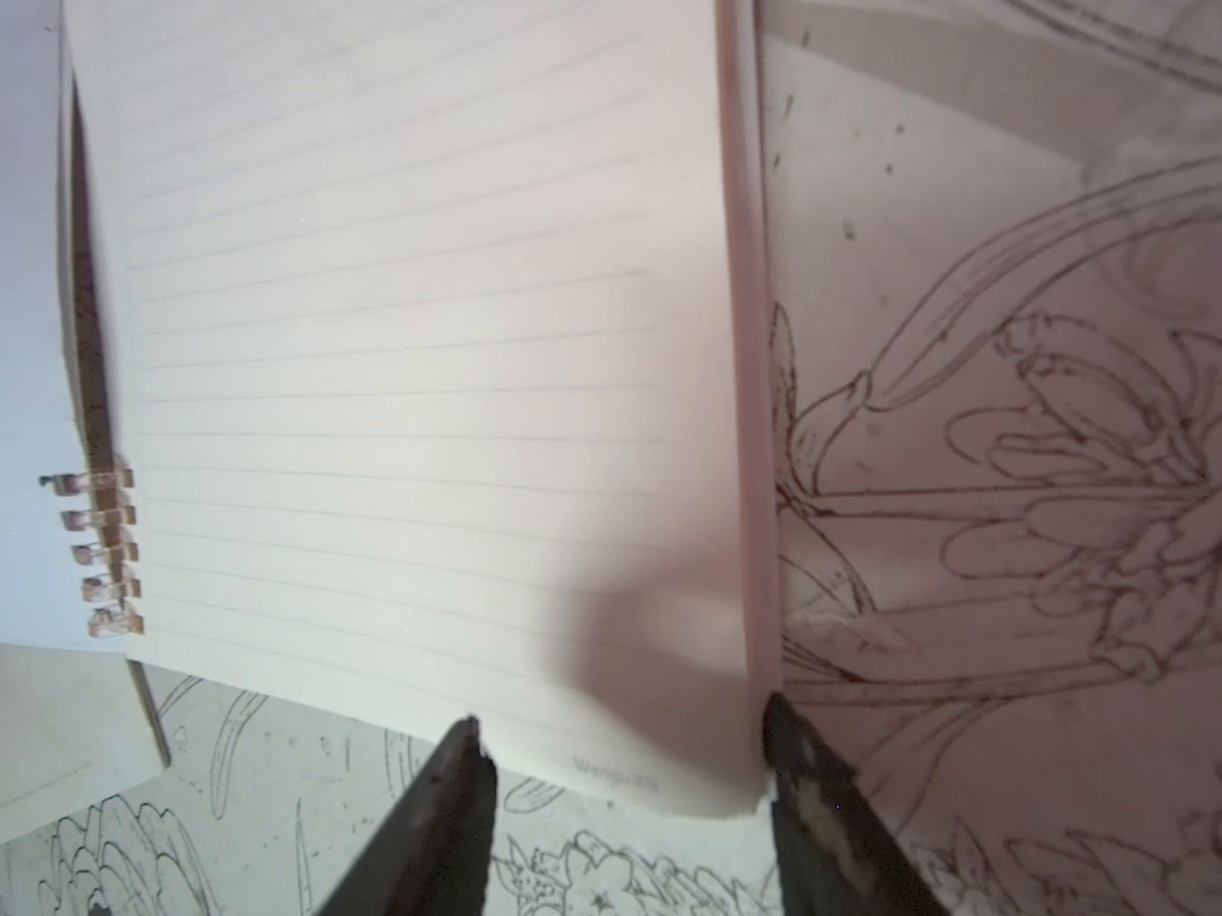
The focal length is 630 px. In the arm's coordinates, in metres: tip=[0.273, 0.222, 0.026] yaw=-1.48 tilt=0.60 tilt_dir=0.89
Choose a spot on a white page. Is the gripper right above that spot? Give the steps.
White page: pixel (397, 62)
Going straight down, the gripper lands at: (678, 697)
Error right in the image ≈ -0.048 m
Error up in the image ≈ 0.106 m
Image right, in the arm's axes = (cos(yaw), sin(yaw)) = (cos(-1.48), sin(-1.48)) = (0.091, -0.996)
Image up, in the arm's axes = (-sin(yaw), cos(yaw)) = (0.996, 0.091)
Move = error right × image right + error up × image up = -0.048 × (0.091, -0.996) + 0.106 × (0.996, 0.091) = (0.101, 0.057) m
Target = tip + move = (0.273, 0.222) + (0.101, 0.057) = (0.374, 0.279) m
Length of the move = √(0.101² + 0.057²) = 0.116 m
Lined up (within 0.02 m)? 0.116 ≥ 0.02, so no
